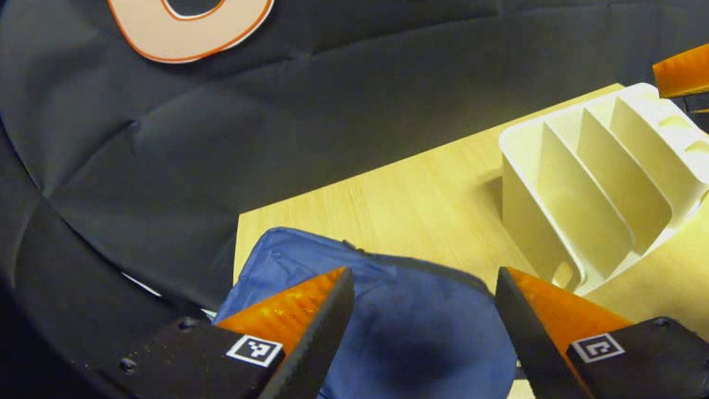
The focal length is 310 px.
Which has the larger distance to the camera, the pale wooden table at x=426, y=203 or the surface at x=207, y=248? the surface at x=207, y=248
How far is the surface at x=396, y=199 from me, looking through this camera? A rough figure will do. 575mm
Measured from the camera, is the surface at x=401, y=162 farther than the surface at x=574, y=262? yes
